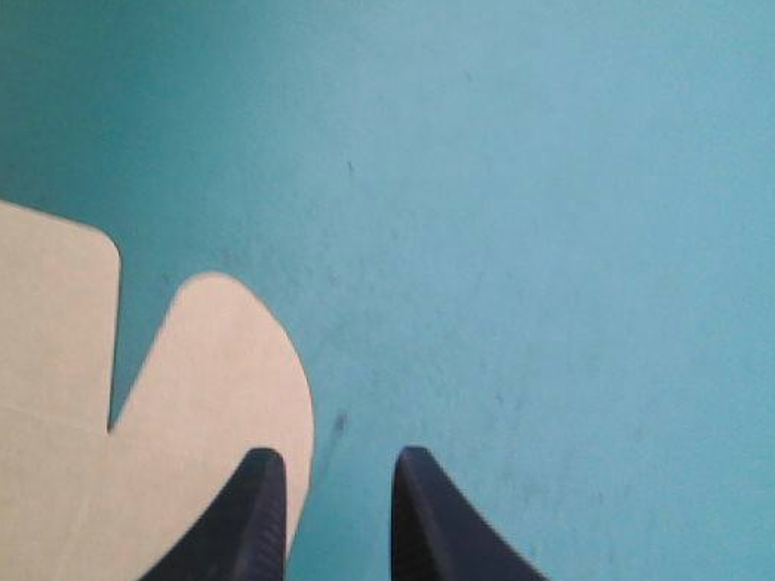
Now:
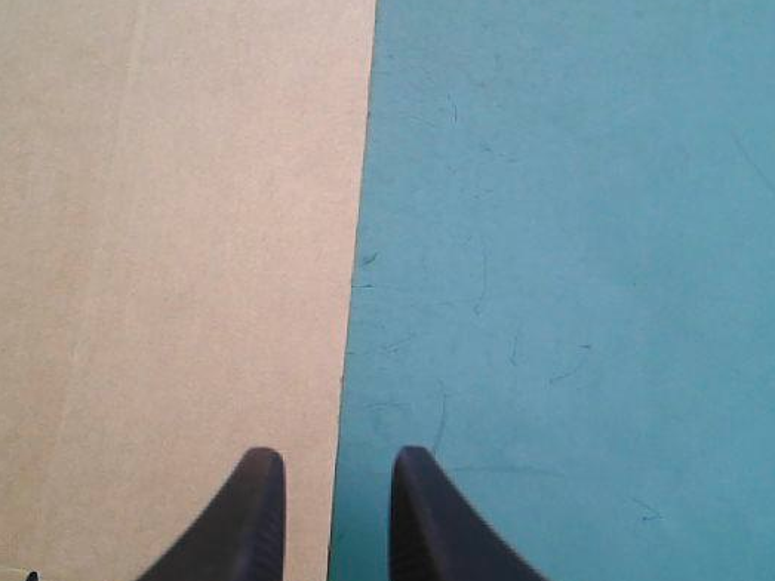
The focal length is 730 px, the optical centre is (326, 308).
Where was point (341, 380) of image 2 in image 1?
out of view
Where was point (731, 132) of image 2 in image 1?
out of view
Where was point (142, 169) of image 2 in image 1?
out of view
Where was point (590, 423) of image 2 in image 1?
out of view
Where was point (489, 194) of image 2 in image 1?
out of view
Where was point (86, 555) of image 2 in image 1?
out of view
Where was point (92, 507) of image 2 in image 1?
out of view
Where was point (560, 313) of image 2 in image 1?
out of view
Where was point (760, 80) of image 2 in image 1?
out of view
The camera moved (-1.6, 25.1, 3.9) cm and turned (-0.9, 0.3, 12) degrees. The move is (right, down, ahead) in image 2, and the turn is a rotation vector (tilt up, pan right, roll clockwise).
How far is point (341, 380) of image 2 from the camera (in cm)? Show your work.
Match in image 1: out of view, so can't triangulate
Depth by eye ≈ 27.6 cm
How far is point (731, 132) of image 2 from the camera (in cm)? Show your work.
Match in image 1: out of view, so can't triangulate
Depth by eye ≈ 30.1 cm
